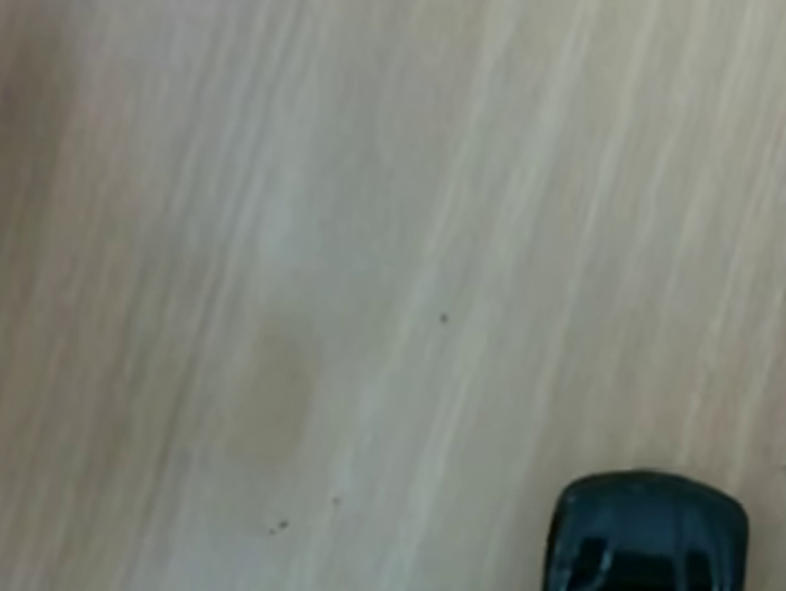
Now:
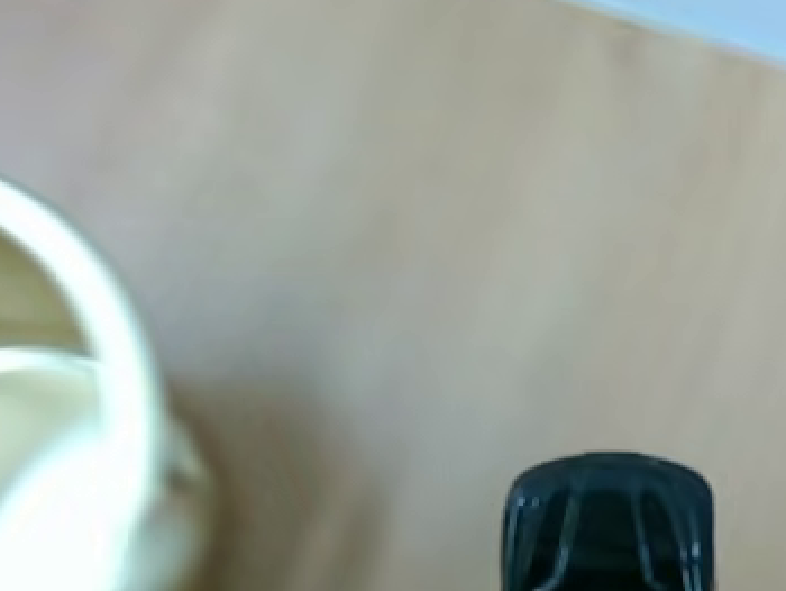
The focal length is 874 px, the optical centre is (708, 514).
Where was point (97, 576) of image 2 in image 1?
out of view
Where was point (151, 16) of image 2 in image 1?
out of view
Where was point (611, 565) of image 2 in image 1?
moved
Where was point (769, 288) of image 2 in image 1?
out of view
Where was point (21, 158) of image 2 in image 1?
out of view
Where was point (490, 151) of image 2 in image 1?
out of view
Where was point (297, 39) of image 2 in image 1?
out of view
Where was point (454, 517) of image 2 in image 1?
[191, 49]
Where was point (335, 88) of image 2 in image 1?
out of view
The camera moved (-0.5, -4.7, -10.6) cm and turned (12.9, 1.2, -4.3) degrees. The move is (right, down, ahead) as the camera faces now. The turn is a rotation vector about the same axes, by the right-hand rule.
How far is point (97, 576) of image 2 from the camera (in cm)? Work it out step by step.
Same point in image 1: out of view, so can't triangulate
Depth by eye ≈ 16.9 cm
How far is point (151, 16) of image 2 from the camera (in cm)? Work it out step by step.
Same point in image 1: out of view, so can't triangulate
Depth by eye ≈ 28.6 cm
